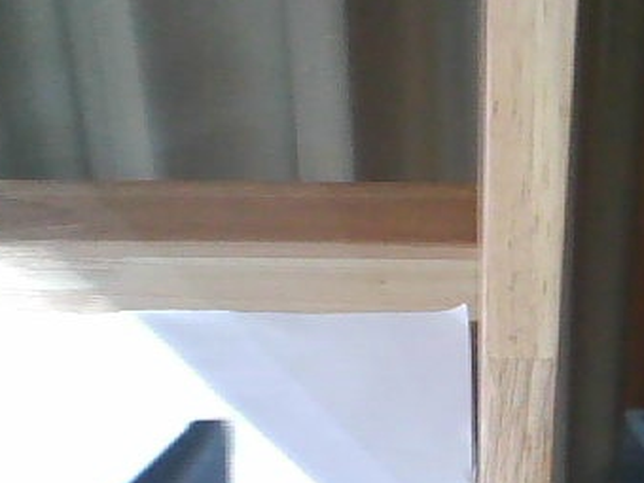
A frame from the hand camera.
**Given point <288, 167> and point <497, 311>, return the one farther from the camera.**
Point <288, 167> sits farther back.

**Say the depth of point <180, 141>. I need it in inches.**
It's about 24.1 inches away.

**How far is point <288, 167> located from point <186, 93>, in inches?**
About 3.1 inches, straight-line.

